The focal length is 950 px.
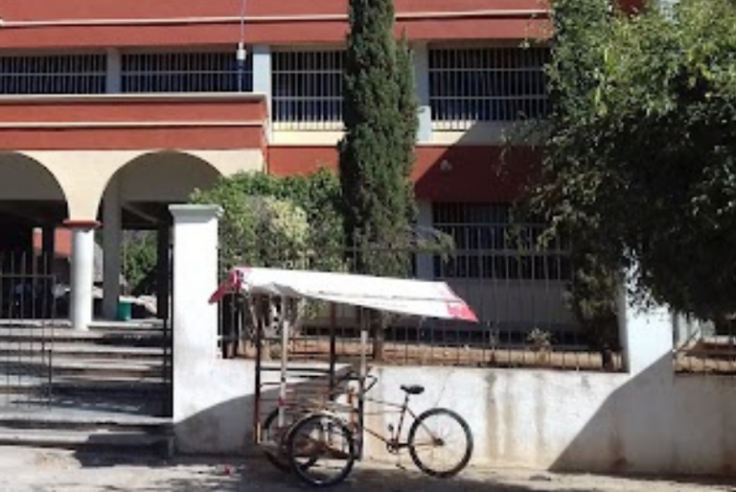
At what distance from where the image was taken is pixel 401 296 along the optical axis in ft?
29.1

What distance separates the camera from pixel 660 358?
32.7 ft

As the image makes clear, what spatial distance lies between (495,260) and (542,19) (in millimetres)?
8121

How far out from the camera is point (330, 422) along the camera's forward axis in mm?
9062

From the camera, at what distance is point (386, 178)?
15.6 metres

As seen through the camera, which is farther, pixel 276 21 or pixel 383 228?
pixel 276 21

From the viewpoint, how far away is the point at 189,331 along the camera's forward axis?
33.9ft

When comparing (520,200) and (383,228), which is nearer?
(520,200)

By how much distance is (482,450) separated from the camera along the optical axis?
10.1 metres

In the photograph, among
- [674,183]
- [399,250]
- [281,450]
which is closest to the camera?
[674,183]

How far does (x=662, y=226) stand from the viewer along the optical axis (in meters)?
6.56

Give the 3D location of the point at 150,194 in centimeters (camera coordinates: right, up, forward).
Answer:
(-465, 110, 2034)

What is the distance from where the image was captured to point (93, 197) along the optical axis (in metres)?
18.2

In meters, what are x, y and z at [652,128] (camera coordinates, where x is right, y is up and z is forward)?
(1.94, 0.80, 6.50)

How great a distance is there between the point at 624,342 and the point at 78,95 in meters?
12.9

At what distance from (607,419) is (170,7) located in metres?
14.8

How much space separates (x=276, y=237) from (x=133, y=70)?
10857mm

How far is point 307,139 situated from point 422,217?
3011 millimetres

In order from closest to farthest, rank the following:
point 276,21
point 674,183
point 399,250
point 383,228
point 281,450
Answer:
point 674,183 → point 281,450 → point 399,250 → point 383,228 → point 276,21

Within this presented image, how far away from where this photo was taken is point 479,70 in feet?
67.2

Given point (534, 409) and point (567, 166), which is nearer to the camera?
point (567, 166)

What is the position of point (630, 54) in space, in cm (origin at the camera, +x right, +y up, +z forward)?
(181, 133, 655)

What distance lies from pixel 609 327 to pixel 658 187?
485 cm
